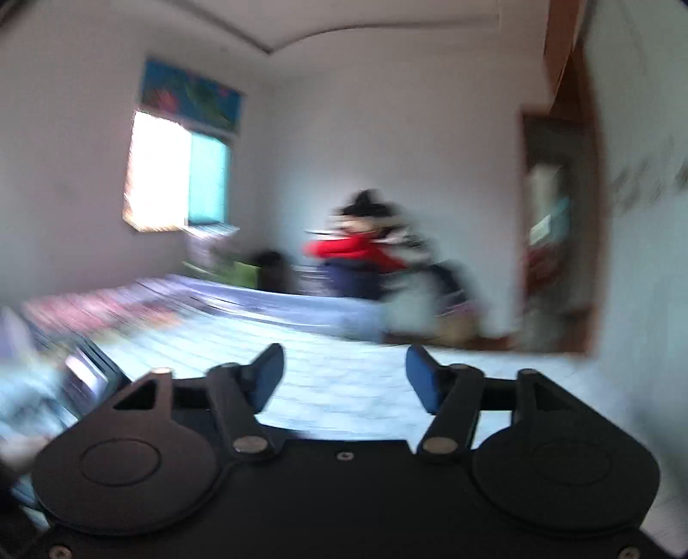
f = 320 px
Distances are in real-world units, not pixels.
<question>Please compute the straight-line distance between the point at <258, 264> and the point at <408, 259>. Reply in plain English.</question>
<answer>About 1.5 meters apart.</answer>
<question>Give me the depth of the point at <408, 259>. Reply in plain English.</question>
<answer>Its depth is about 2.5 meters.</answer>
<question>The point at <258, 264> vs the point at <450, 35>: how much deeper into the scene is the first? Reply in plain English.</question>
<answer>About 1.0 meters further away.</answer>
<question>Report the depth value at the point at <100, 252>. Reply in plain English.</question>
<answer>Looks like 1.9 meters.</answer>
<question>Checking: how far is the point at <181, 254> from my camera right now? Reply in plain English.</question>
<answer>The point at <181, 254> sits about 2.6 meters away.</answer>
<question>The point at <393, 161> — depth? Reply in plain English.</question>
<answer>I'd estimate 2.8 meters.</answer>
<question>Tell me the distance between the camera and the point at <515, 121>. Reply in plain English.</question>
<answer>The camera is 2.3 meters from the point at <515, 121>.</answer>
